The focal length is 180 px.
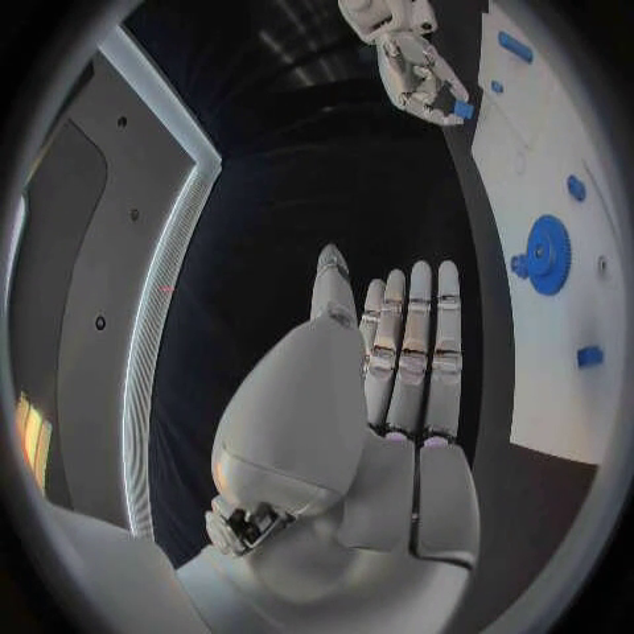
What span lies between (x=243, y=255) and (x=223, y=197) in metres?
0.63

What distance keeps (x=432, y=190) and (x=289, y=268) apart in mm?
680

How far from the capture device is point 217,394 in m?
0.71

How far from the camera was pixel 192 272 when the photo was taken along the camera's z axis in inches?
39.89

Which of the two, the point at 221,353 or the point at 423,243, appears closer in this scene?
the point at 423,243

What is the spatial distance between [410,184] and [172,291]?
1.58m

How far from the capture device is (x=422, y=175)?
64.6 cm

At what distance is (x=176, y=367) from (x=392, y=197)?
53.19 inches

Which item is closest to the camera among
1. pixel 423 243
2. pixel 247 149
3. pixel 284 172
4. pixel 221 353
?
pixel 423 243

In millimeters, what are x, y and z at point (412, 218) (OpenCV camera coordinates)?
(364, -312, 615)

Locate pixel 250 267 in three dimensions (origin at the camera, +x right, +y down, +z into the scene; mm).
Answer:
(-343, -196, 829)

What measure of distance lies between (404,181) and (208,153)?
1751 millimetres

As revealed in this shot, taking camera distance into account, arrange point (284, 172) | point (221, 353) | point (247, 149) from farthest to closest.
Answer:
point (247, 149) → point (284, 172) → point (221, 353)

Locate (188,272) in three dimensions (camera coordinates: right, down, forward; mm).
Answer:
(-918, -248, 1036)

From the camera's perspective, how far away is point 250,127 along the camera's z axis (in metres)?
1.06

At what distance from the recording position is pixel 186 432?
720 mm

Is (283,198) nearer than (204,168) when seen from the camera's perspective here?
Yes

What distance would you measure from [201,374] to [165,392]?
1.332ft

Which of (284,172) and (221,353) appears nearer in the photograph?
(221,353)

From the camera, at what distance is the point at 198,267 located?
99.8 centimetres

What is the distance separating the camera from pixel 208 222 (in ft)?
3.66

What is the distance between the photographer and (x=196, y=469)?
653 millimetres

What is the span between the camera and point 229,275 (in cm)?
87.0
